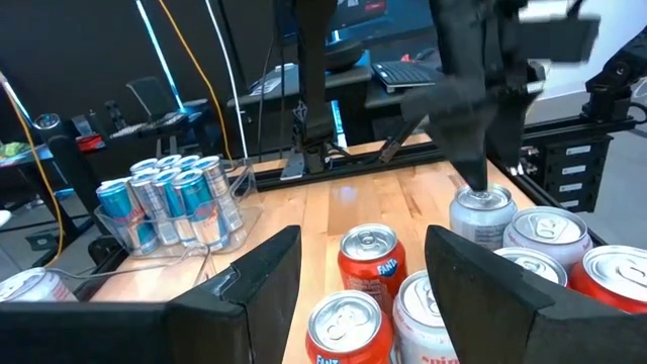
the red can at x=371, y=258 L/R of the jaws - Right.
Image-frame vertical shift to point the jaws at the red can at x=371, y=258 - Down.
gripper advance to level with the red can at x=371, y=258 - 0.16 metres.
